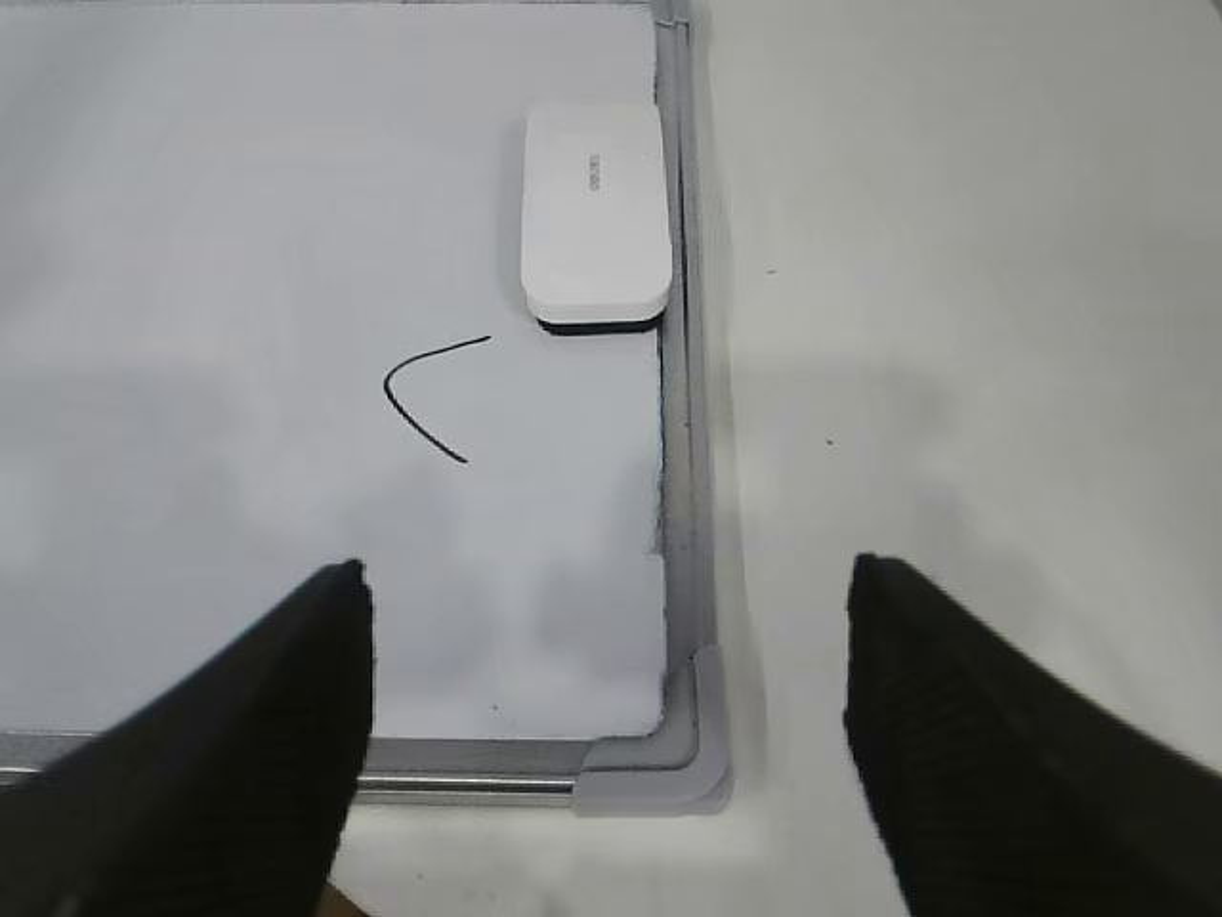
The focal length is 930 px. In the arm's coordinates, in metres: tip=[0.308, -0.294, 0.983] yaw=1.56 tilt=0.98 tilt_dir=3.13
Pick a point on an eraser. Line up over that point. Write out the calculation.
Eraser: pixel (596, 211)
Where the gripper would land: (592, 841)
Gap right in the picture ≈ 0.002 m
Gap up in the picture ≈ 0.239 m
Picture right, in the arm's axes = (cos(yaw), sin(yaw)) = (cos(1.56), sin(1.56)) = (0.011, 1.000)
Picture up, in the arm's axes = (-sin(yaw), cos(yaw)) = (-1.000, 0.011)
Move = gap right · picture right + gap up · picture up = 0.002 · (0.011, 1.000) + 0.239 · (-1.000, 0.011) = (-0.239, 0.005) m
Target = tip + move = (0.308, -0.294) + (-0.239, 0.005) = (0.069, -0.289) m
Length of the move = √((-0.239)² + 0.005²) = 0.239 m
Lined up before moving (within 0.02 m)? 0.239 ≥ 0.02, so no
